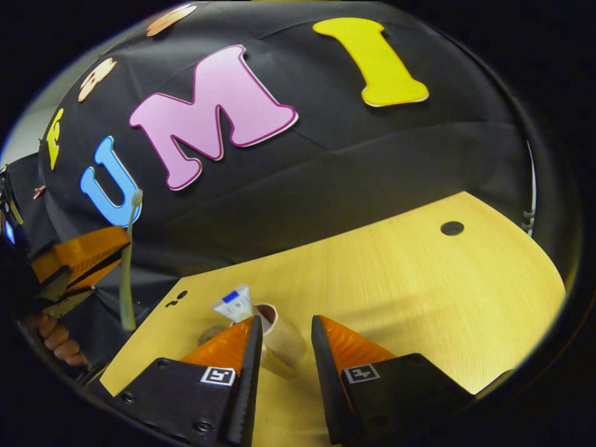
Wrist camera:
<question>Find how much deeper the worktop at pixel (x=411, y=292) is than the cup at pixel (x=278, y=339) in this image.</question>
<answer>About 1.7in</answer>
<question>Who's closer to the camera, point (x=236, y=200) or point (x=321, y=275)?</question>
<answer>Point (x=321, y=275)</answer>
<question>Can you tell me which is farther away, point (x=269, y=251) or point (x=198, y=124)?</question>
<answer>Point (x=269, y=251)</answer>
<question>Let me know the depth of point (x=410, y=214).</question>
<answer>About 17.2in</answer>
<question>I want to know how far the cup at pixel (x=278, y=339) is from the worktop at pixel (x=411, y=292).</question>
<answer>About 8.2in</answer>
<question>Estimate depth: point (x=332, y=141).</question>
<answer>About 14.6in</answer>
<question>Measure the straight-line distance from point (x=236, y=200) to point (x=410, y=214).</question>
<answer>About 17.0in</answer>
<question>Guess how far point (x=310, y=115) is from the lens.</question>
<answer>About 13.5in</answer>
